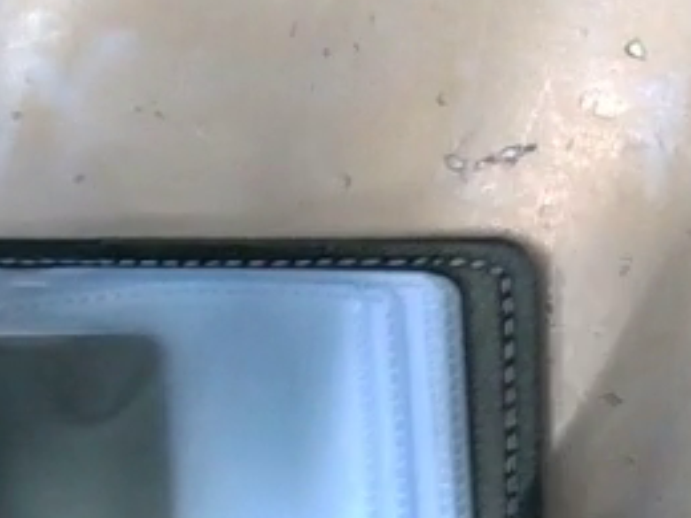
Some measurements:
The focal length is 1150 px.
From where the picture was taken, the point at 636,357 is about 143 mm away.
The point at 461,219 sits 147 mm from the camera.
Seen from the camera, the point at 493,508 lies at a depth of 149 mm.
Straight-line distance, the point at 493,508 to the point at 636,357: 28 mm.
